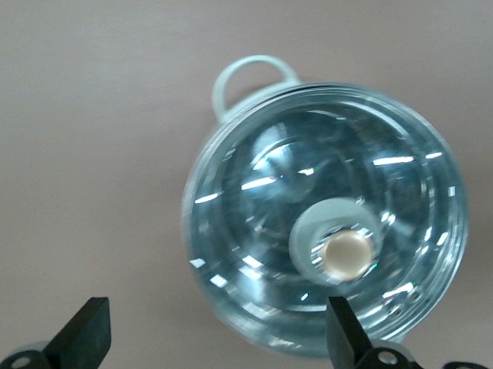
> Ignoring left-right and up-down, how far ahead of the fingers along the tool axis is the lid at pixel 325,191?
around 24.0 cm
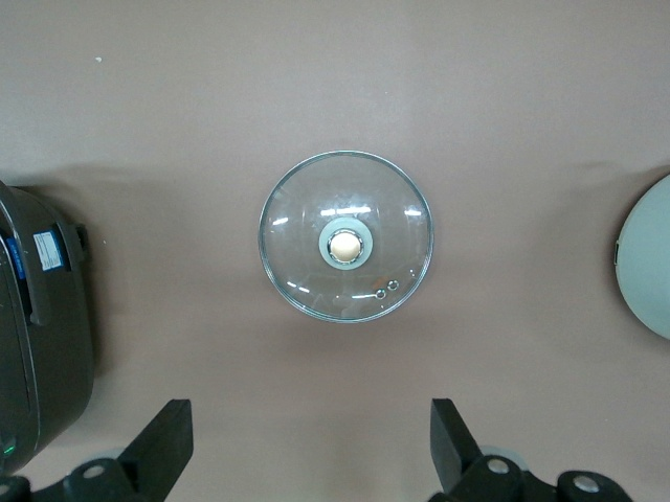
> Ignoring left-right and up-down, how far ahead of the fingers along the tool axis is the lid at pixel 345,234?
around 35.5 cm
